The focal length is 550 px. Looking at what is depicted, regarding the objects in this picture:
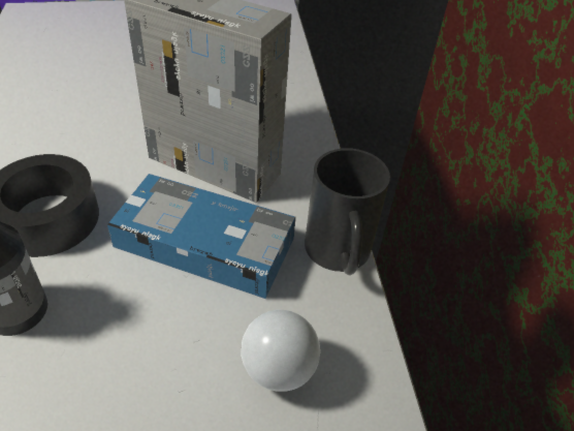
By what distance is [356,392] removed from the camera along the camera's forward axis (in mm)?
488

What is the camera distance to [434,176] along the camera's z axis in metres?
1.225

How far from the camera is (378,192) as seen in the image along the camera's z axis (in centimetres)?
51.2

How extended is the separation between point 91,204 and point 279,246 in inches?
8.39

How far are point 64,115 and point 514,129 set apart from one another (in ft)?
2.268

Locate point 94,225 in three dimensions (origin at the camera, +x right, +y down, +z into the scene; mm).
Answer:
(-216, 12, 601)

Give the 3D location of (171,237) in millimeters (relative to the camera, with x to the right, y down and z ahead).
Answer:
(-118, 22, 551)

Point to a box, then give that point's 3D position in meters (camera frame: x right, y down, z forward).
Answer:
(211, 84), at (-0.078, -0.135, 0.558)

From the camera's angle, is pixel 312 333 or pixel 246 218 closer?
pixel 312 333

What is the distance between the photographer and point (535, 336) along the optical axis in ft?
2.866

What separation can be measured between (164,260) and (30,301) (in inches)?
5.35

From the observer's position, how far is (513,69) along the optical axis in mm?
893

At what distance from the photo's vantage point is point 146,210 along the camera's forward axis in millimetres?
574

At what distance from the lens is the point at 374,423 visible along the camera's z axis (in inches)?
18.50

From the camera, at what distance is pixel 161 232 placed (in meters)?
0.555

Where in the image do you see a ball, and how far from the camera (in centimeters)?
(280, 350), 44.0 centimeters
